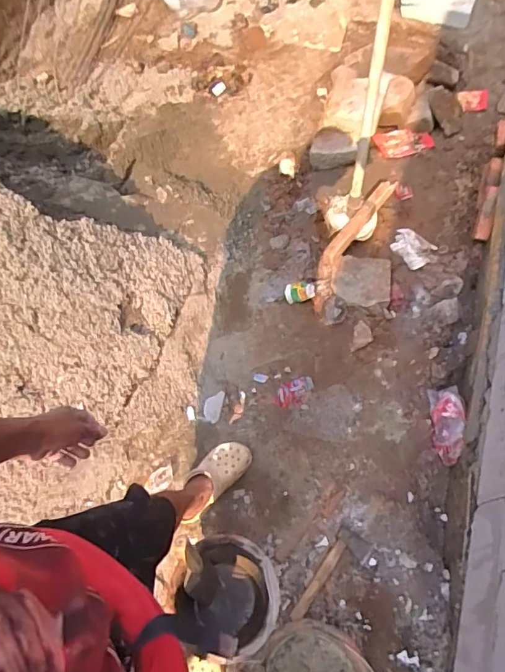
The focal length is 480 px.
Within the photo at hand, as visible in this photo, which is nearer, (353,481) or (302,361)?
(353,481)

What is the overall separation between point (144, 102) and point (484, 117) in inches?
50.48

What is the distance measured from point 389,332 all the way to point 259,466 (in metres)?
0.574

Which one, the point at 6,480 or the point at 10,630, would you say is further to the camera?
the point at 6,480

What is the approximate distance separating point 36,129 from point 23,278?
760 mm

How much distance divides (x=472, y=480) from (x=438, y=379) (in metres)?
0.323

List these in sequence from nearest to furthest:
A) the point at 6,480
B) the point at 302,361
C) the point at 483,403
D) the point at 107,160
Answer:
the point at 6,480 → the point at 483,403 → the point at 302,361 → the point at 107,160

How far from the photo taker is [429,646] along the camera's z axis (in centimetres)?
113.5

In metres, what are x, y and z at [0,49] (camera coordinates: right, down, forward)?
(-0.895, -1.020, 1.752)

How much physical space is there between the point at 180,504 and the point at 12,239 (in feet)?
2.482

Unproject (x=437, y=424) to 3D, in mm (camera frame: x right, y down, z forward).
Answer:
(542, 260, 1406)

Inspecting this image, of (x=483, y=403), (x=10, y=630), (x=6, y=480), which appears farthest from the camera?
(x=483, y=403)

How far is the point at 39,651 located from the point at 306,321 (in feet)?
4.241

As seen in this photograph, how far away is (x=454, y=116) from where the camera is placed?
1.815m

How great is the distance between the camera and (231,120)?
74.01 inches

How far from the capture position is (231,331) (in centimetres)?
151.6

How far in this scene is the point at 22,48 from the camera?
179.2 centimetres

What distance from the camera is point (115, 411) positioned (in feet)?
4.249

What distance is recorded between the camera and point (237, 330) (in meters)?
1.522

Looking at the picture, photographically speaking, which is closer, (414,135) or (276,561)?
(276,561)

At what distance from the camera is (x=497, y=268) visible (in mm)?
1462

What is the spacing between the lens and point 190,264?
148.6 centimetres

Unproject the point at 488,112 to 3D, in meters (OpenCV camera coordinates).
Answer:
(0.879, -0.833, 1.800)
